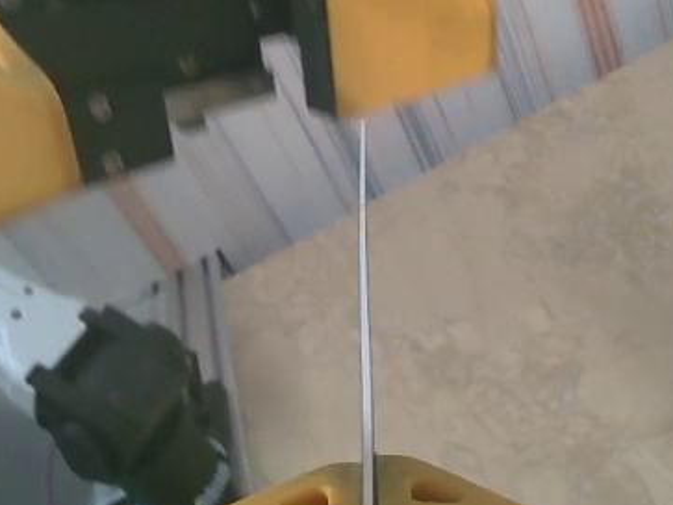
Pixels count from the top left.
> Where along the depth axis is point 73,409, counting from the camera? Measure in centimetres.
41.8 cm
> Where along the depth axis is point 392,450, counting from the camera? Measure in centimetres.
47.9 cm
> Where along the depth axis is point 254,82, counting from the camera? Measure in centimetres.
21.4 cm
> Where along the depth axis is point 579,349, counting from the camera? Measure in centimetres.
47.1 cm
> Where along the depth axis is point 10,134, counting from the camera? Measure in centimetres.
10.3 cm
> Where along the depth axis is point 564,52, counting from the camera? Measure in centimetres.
77.1 cm
